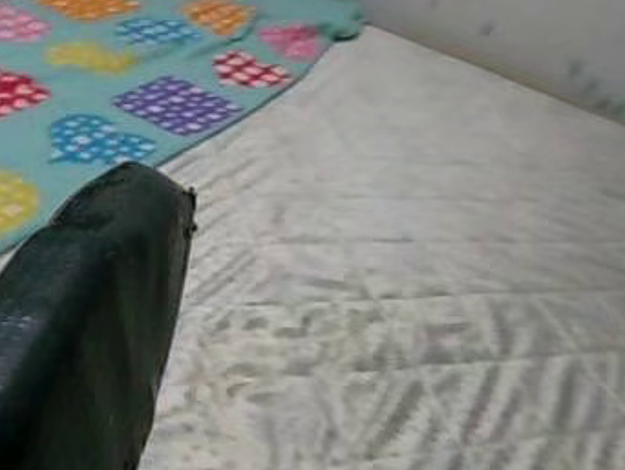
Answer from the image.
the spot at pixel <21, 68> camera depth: 960 mm
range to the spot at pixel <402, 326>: 705 mm
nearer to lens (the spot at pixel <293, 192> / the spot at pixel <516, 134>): The spot at pixel <293, 192>
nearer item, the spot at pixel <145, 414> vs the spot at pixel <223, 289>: The spot at pixel <145, 414>
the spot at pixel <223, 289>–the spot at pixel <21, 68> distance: 468 mm
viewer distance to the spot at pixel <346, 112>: 1061 mm
